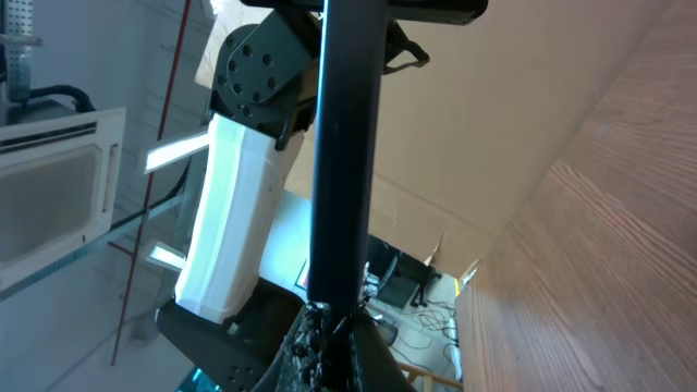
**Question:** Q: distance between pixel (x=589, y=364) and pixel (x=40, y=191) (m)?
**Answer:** 2.75 m

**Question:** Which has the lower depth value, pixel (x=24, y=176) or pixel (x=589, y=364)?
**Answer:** pixel (x=589, y=364)

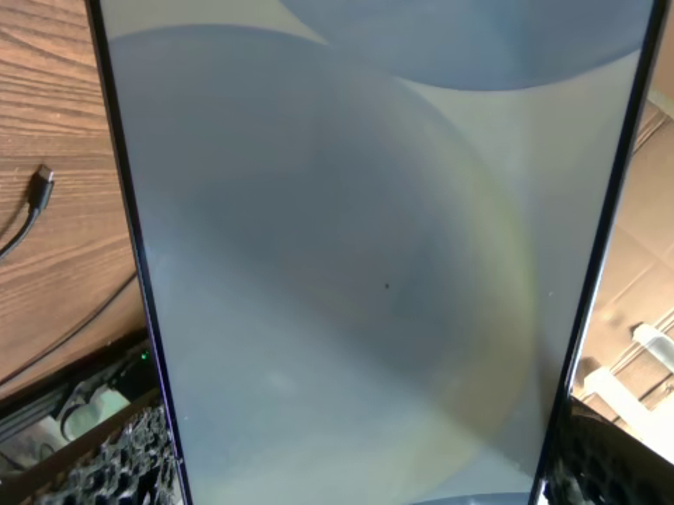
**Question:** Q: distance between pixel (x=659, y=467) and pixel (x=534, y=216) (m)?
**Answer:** 0.04 m

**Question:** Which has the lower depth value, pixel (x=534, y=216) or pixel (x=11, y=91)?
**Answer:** pixel (x=534, y=216)

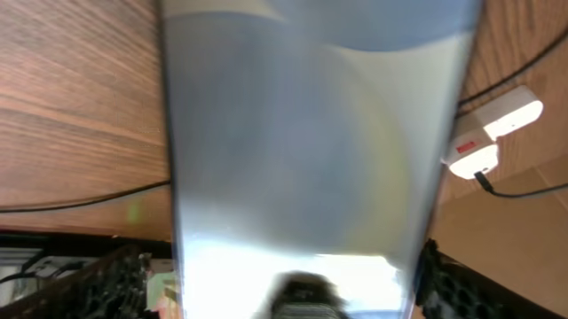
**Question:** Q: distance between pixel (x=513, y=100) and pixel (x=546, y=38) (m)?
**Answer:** 0.07 m

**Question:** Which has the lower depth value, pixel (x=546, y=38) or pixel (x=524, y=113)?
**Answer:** pixel (x=546, y=38)

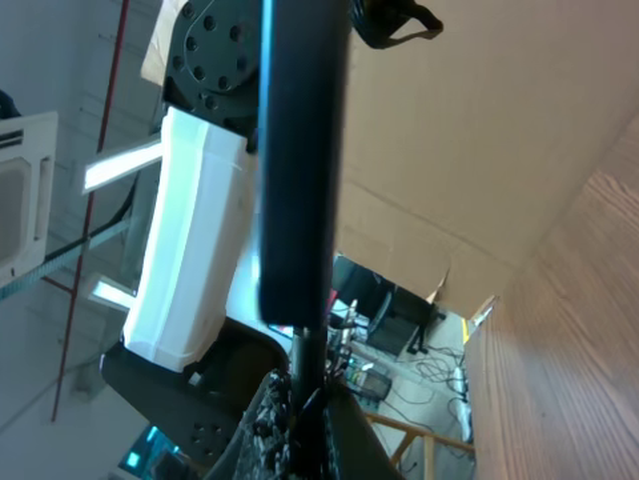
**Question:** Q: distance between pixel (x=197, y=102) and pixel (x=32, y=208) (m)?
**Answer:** 2.84 m

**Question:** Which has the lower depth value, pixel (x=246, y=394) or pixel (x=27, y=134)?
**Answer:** pixel (x=246, y=394)

